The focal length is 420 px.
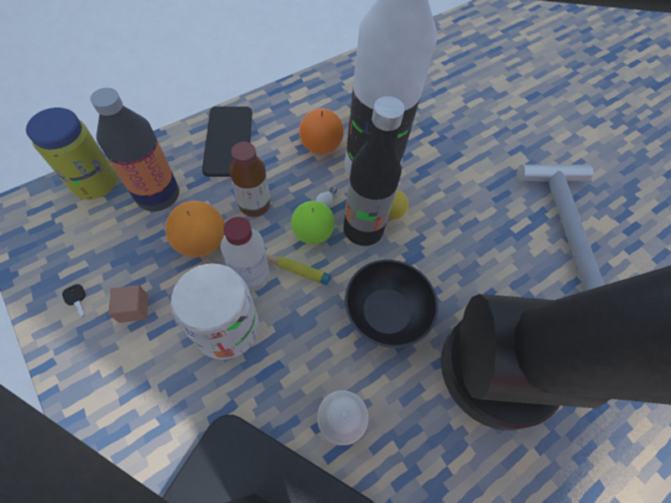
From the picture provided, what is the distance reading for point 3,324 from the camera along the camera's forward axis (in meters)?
1.440

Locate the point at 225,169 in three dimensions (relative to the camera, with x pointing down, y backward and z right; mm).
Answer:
(-126, -646, -170)

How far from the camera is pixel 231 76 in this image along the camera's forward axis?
6.780 ft

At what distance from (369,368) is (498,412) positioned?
154mm

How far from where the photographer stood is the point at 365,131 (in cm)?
55.5

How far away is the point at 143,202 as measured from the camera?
59.4 centimetres

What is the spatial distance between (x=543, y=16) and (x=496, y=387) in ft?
2.767

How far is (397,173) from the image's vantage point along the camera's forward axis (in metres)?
0.484

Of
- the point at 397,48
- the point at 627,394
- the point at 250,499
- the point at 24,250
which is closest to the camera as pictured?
the point at 627,394

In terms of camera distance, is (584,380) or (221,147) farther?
(221,147)

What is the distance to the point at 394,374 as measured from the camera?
521mm

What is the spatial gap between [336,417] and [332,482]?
2.97 inches

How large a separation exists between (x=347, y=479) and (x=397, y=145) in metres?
0.420

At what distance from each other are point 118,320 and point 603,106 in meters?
0.873

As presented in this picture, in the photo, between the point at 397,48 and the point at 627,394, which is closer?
the point at 627,394

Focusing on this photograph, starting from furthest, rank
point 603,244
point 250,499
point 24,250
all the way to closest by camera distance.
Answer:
point 603,244 → point 24,250 → point 250,499

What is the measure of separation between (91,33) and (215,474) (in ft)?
8.088

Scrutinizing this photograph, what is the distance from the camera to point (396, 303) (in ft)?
1.841

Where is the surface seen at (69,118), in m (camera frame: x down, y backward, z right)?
(-0.167, -0.529, -0.335)

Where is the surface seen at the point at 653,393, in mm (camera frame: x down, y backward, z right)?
(85, -251, 191)

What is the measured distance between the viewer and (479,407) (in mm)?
473

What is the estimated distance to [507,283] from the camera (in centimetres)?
58.8
